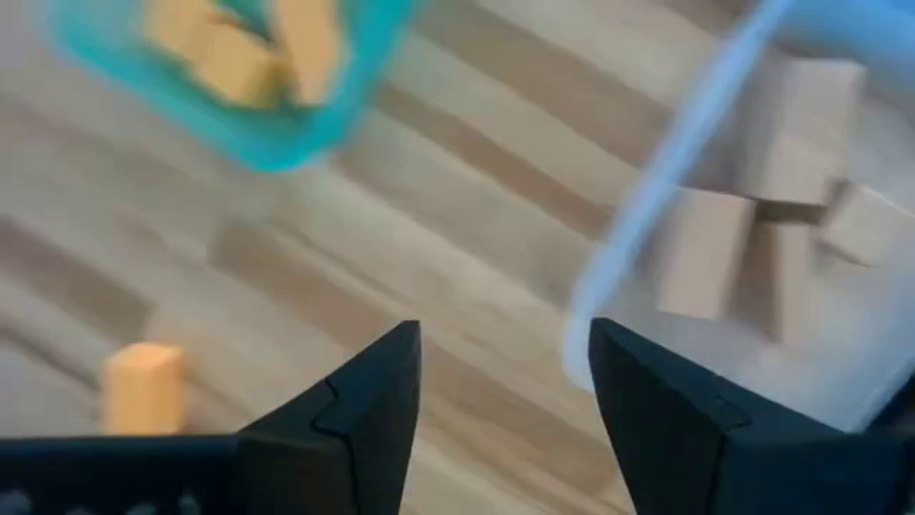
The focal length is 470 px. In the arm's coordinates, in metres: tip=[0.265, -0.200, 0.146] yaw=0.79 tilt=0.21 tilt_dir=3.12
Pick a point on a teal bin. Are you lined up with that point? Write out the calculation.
Teal bin: pixel (246, 128)
Where the gripper would land: (527, 234)
Gap right in the image ≈ -0.136 m
Gap up in the image ≈ 0.057 m
Image right, in the arm's axes = (cos(yaw), sin(yaw)) = (cos(0.79), sin(0.79)) = (0.704, 0.710)
Image up, in the arm's axes = (-sin(yaw), cos(yaw)) = (-0.710, 0.704)
Move = gap right × image right + gap up × image up = -0.136 × (0.704, 0.710) + 0.057 × (-0.710, 0.704) = (-0.136, -0.056) m
Goal = tip + move = (0.265, -0.200) + (-0.136, -0.056) = (0.129, -0.256) m
Length of the move = √((-0.136)² + (-0.056)²) = 0.147 m
Lined up (within 0.02 m)? 0.147 ≥ 0.02, so no
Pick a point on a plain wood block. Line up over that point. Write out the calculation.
Plain wood block: pixel (704, 236)
Where the gripper would land: (527, 234)
Gap right in the image ≈ 0.085 m
Gap up in the image ≈ 0.005 m
Image right, in the arm's axes = (cos(yaw), sin(yaw)) = (cos(0.79), sin(0.79)) = (0.704, 0.710)
Image up, in the arm's axes = (-sin(yaw), cos(yaw)) = (-0.710, 0.704)
Move = gap right × image right + gap up × image up = 0.085 × (0.704, 0.710) + 0.005 × (-0.710, 0.704) = (0.056, 0.064) m
Goal = tip + move = (0.265, -0.200) + (0.056, 0.064) = (0.321, -0.136) m
Length of the move = √(0.056² + 0.064²) = 0.085 m
Lined up before the move (within 0.02 m)? 0.085 ≥ 0.02, so no
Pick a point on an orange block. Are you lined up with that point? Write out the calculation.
Orange block: pixel (145, 371)
Where the gripper would land: (527, 234)
Gap right in the image ≈ -0.225 m
Gap up in the image ≈ -0.083 m
Image right, in the arm's axes = (cos(yaw), sin(yaw)) = (cos(0.79), sin(0.79)) = (0.704, 0.710)
Image up, in the arm's axes = (-sin(yaw), cos(yaw)) = (-0.710, 0.704)
Move = gap right × image right + gap up × image up = -0.225 × (0.704, 0.710) + (-0.083) × (-0.710, 0.704) = (-0.099, -0.218) m
Goal = tip + move = (0.265, -0.200) + (-0.099, -0.218) = (0.166, -0.418) m
Length of the move = √((-0.099)² + (-0.218)²) = 0.239 m
Lined up (within 0.02 m)? 0.239 ≥ 0.02, so no
